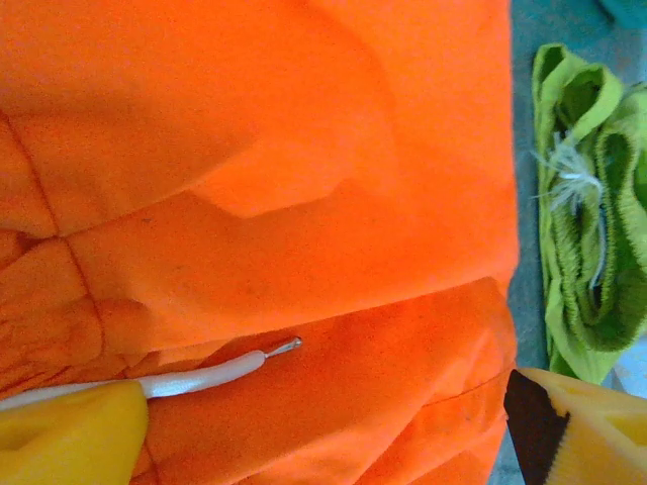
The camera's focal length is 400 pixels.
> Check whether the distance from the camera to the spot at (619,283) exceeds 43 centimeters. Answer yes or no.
no
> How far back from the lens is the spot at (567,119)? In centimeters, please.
31.1 centimeters
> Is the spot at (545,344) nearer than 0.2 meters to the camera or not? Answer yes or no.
no
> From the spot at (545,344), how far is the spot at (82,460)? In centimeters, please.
34.8 centimeters
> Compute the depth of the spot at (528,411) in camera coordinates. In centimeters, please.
8.4 centimeters
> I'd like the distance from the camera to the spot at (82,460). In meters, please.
0.072 meters
